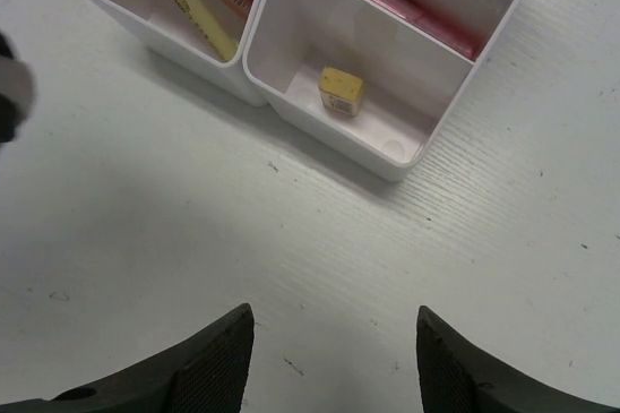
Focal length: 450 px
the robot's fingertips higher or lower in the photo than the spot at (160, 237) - Lower.
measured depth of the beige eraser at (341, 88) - 0.234 metres.
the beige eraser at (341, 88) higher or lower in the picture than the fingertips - Higher.
